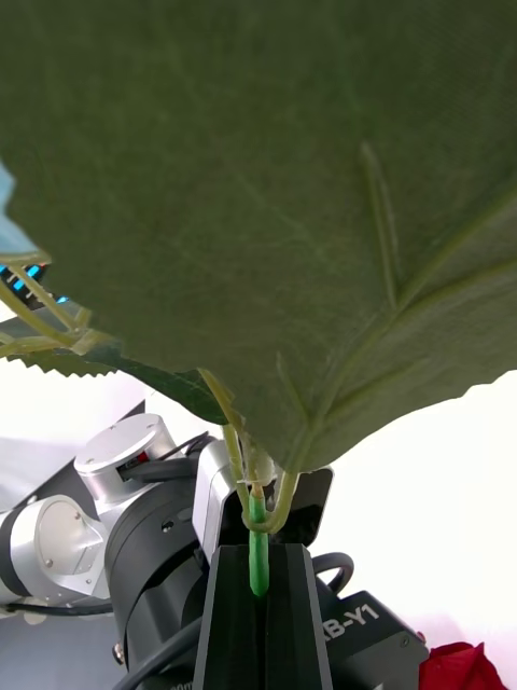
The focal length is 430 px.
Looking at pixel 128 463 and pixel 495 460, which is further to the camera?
pixel 495 460

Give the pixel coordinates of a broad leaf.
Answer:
[280, 195]

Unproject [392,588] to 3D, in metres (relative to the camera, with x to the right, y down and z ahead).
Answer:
(0.119, 0.206, 0.357)

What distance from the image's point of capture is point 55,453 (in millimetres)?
2708

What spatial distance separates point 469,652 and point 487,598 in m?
0.067

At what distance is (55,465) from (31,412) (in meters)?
0.450

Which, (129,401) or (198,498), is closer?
(198,498)

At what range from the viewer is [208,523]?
0.476 feet

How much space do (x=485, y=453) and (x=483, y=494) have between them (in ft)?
0.126

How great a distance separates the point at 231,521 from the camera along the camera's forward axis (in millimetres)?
139

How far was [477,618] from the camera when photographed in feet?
1.007

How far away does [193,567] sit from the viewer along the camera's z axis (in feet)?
0.573

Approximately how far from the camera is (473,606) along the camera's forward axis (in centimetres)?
31.3

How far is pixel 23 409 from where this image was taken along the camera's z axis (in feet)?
8.192

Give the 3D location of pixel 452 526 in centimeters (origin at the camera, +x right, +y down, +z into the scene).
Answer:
(17.0, 15.3, 35.7)

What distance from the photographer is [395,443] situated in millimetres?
447

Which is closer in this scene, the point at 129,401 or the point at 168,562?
the point at 168,562

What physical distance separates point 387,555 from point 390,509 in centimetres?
4.3
